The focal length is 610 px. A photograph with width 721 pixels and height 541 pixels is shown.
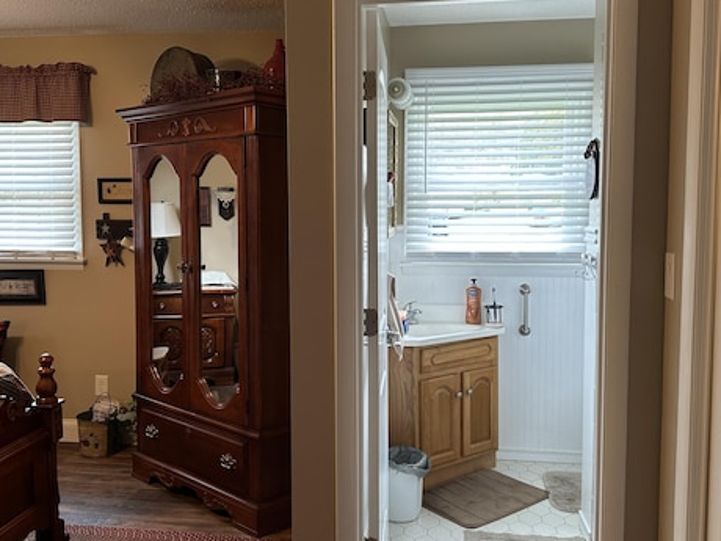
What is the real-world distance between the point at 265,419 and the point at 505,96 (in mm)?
2154

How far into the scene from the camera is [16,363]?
3.79 meters

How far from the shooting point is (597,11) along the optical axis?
2.47 meters

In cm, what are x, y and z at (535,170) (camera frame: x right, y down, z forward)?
(98, -56, 341)

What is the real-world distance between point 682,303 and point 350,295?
2.85ft

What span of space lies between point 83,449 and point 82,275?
102 cm

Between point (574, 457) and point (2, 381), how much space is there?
292 centimetres

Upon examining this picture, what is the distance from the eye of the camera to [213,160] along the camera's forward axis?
2777mm

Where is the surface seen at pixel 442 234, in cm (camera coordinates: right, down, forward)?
(48, -21, 354)

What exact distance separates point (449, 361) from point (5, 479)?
1996 millimetres

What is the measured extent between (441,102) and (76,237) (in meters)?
2.31

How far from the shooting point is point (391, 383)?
10.0 ft

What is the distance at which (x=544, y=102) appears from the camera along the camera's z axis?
338 cm

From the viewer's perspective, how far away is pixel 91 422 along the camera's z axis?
3545 mm

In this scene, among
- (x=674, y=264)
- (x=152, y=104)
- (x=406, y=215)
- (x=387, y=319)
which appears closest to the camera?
(x=674, y=264)

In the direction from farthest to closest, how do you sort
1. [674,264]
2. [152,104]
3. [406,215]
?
[406,215]
[152,104]
[674,264]

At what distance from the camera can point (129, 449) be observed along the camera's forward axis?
12.1ft

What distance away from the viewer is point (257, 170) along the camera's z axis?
2.63m

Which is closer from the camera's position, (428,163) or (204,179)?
(204,179)

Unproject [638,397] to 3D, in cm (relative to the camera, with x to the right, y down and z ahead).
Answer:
(77, 35, 170)

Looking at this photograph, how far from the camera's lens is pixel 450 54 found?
347 centimetres

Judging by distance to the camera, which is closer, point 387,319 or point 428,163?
point 387,319
